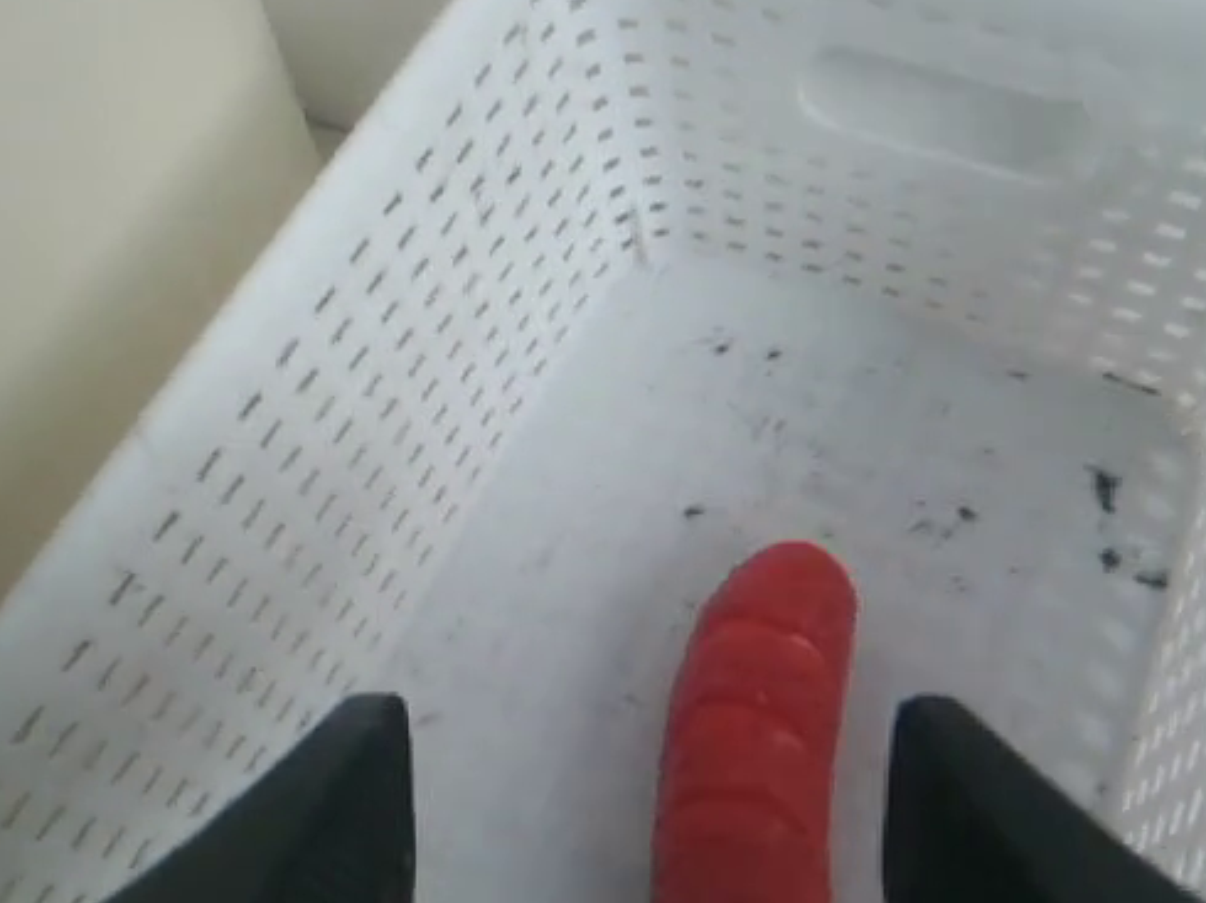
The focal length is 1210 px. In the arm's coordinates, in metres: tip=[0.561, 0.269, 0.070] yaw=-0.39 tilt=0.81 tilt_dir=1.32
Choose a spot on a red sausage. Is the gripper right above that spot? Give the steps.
Red sausage: at (754, 766)
Going straight down, the gripper lands at: (705, 867)
Gap right in the picture ≈ 0.008 m
Gap up in the picture ≈ 0.015 m
Picture right, in the arm's axes = (cos(yaw), sin(yaw)) = (cos(-0.39), sin(-0.39)) = (0.925, -0.380)
Picture up, in the arm's axes = (-sin(yaw), cos(yaw)) = (0.380, 0.925)
Move = gap right * picture right + gap up * picture up = 0.008 * (0.925, -0.380) + 0.015 * (0.380, 0.925) = (0.013, 0.011) m
New position = tip + move = (0.561, 0.269) + (0.013, 0.011) = (0.574, 0.280) m
Distance to move = sqrt(0.013^2 + 0.011^2) = 0.017 m
Lined up (within 0.02 m)? 0.017 < 0.02, so yes
